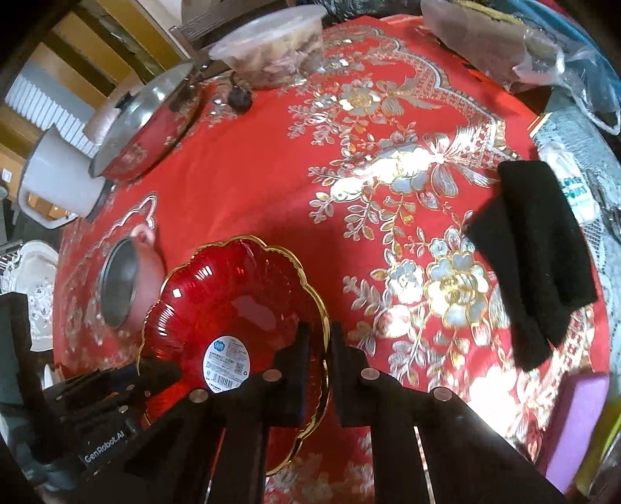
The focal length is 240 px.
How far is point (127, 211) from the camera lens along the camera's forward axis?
0.962 ft

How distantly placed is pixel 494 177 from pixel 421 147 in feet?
0.231

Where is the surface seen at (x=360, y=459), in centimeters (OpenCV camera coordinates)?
(3.1, 14.0, 12.9)

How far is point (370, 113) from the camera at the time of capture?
202mm

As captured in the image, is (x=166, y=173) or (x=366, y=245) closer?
(x=366, y=245)

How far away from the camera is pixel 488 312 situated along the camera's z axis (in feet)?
0.431

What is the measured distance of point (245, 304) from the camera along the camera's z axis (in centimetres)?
16.3

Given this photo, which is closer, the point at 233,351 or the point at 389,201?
the point at 233,351

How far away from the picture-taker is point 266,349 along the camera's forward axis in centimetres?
14.4

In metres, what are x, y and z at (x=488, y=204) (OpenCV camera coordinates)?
(0.136, -0.049, 0.150)

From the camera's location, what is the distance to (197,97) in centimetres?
27.3

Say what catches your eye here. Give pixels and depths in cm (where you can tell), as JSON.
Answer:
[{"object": "white mug", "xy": [58, 182]}, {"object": "plate", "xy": [241, 295], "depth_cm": 16.6}, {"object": "black cloth", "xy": [536, 264]}, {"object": "lidded steel pan", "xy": [148, 128], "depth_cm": 21.7}, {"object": "lidded plastic food tub", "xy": [272, 50]}]

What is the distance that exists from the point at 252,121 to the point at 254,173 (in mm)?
92

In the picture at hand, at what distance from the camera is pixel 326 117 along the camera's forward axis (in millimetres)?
215

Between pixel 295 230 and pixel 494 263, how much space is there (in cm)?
15.6

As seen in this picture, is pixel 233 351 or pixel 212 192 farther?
pixel 212 192

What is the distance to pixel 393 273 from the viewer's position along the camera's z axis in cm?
16.1

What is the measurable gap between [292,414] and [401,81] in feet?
1.034
